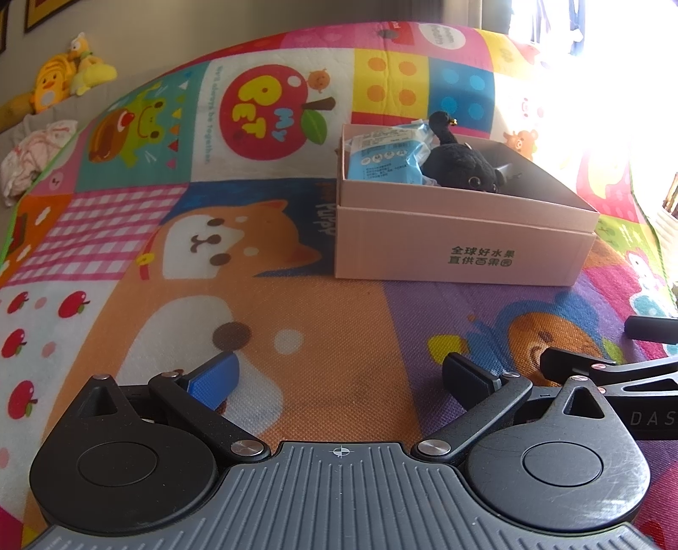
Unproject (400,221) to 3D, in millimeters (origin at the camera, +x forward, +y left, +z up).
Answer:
(184, -36, 35)

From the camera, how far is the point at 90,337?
159mm

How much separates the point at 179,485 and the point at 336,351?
0.407 feet

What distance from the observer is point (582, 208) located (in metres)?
0.194

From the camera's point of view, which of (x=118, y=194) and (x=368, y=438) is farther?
(x=118, y=194)

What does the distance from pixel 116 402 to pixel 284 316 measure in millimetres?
122

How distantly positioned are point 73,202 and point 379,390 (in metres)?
0.462

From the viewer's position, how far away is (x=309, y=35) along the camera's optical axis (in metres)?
0.349

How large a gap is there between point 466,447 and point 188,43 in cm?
137.2

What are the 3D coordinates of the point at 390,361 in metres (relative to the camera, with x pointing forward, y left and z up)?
(0.161, -0.027, -0.043)

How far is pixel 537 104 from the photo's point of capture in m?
0.358

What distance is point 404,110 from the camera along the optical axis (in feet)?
1.187

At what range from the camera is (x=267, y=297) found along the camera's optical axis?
199mm

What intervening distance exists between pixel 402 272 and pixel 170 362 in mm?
154

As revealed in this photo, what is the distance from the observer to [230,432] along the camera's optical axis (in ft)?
0.224

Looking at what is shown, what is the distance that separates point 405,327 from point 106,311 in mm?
203

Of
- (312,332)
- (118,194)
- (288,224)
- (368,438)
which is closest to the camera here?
(368,438)

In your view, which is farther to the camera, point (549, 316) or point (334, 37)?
point (334, 37)

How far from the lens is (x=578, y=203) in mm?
198

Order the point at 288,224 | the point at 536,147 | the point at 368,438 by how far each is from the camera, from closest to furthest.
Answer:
the point at 368,438
the point at 288,224
the point at 536,147

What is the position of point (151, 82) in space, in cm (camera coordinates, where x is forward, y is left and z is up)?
(35.2, 28.9, 30.4)

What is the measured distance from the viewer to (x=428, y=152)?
26.7 cm

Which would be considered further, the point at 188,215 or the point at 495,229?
the point at 188,215
